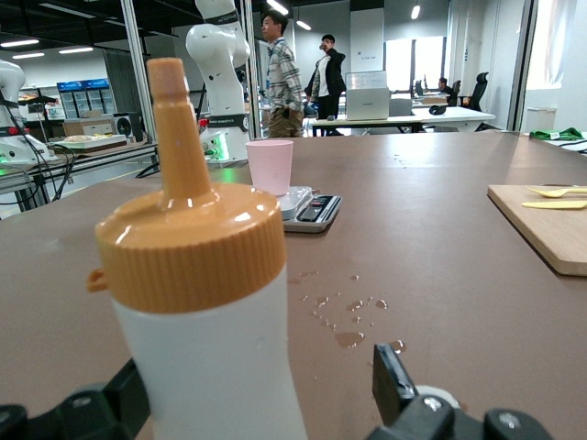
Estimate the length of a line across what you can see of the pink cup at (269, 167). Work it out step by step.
Real size ≈ 6.6 cm
Opposite edges: (249, 167), (291, 167)
Size in the image = 291 − 249 = 42 px
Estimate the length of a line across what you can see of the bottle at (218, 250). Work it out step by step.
Real size ≈ 5.1 cm
Opposite edges: (102, 263), (283, 243)
Size in the image = √((283 − 102)² + (263 − 243)²) = 182 px
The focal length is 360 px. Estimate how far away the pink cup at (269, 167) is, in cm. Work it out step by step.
Distance from the camera = focal length × real size ÷ size in the image = 360 × 6.6 ÷ 42 = 56.6 cm
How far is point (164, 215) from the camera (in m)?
0.10
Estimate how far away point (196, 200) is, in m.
0.10
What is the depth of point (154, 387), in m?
0.11
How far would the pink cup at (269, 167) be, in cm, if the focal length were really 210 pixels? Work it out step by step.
Distance from the camera = focal length × real size ÷ size in the image = 210 × 6.6 ÷ 42 = 33.0 cm
